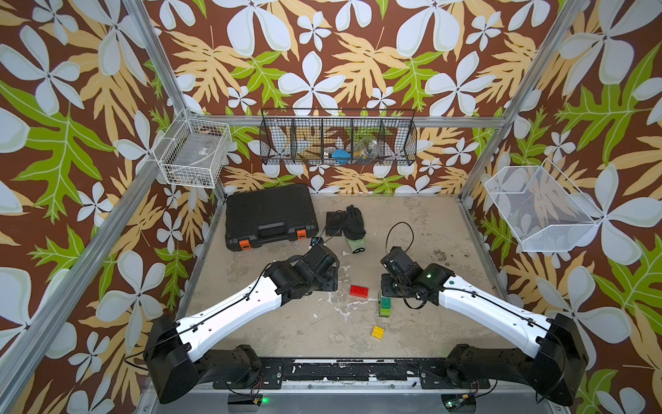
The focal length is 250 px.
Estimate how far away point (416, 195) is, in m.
1.273
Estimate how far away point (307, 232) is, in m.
1.017
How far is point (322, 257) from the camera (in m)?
0.566
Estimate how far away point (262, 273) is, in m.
0.512
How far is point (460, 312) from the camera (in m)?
0.532
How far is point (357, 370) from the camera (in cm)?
77.0
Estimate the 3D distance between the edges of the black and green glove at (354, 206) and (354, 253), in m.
0.234
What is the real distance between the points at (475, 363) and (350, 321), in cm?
38.2
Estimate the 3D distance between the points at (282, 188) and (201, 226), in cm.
39.2
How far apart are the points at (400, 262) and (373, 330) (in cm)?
32.8
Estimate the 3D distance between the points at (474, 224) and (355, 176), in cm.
60.4
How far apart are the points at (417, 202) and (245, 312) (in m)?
0.971
